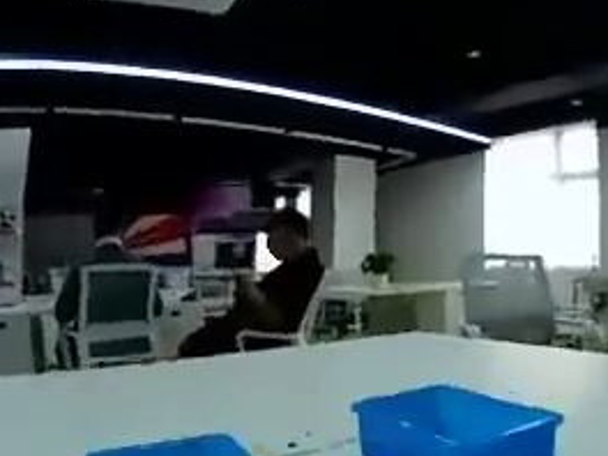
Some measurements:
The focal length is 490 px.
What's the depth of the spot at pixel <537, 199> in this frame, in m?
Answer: 5.020 m
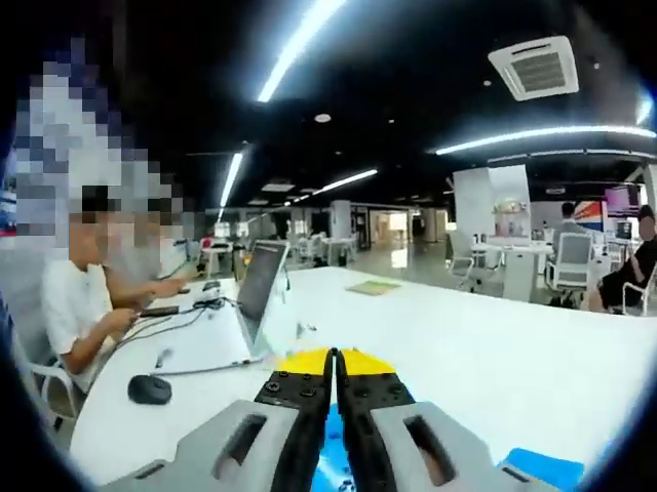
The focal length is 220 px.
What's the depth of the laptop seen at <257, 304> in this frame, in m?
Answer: 0.441 m
